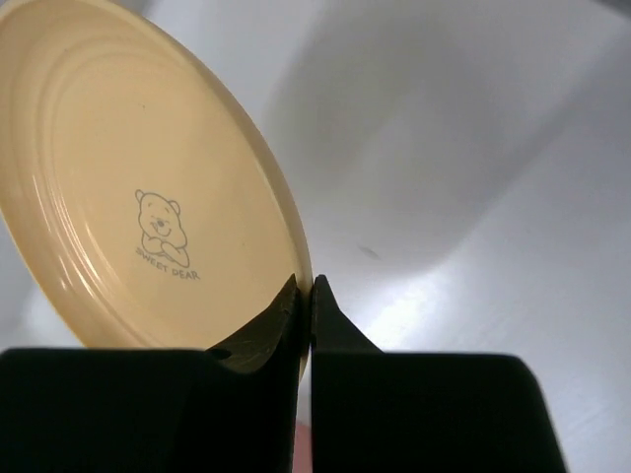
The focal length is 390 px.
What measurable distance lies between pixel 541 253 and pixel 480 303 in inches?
2.18

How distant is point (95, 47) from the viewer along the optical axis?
0.154 m

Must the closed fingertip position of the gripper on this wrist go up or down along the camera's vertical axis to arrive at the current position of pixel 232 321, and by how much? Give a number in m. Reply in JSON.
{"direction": "down", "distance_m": 0.023}

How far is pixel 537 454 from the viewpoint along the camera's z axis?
2.9 cm

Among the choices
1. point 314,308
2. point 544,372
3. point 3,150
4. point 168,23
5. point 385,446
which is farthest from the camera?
point 168,23

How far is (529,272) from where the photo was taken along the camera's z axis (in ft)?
0.894

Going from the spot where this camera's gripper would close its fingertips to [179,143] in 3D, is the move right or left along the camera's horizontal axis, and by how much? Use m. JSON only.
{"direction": "left", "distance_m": 0.054}

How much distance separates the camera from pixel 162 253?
0.193 meters

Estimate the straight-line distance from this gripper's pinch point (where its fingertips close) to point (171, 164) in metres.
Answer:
0.080

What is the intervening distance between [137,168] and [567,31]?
273mm

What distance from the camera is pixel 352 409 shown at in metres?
0.031

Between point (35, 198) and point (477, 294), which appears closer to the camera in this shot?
point (35, 198)

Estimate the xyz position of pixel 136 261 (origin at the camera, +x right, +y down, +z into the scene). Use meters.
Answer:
(-0.100, 0.015, 0.205)

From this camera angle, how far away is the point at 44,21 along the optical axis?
0.153 metres

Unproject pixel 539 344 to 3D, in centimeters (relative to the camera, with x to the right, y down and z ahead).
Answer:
(15.4, 7.9, 27.4)

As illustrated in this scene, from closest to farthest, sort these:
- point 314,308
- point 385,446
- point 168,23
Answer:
point 385,446
point 314,308
point 168,23

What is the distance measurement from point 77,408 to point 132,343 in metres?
0.217

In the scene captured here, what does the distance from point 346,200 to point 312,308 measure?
227 millimetres

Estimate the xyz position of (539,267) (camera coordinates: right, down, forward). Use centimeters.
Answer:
(15.1, 2.4, 26.9)

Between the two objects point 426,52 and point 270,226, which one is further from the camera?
point 426,52

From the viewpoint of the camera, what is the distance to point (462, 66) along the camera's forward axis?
27.7 centimetres

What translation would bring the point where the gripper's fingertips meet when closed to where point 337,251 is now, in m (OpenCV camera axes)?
(0.017, -0.004, 0.186)

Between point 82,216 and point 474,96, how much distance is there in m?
0.264

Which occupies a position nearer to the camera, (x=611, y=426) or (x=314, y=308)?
(x=314, y=308)

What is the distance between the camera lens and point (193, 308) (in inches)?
7.77

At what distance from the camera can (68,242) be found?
0.218 m

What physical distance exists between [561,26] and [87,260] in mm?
329
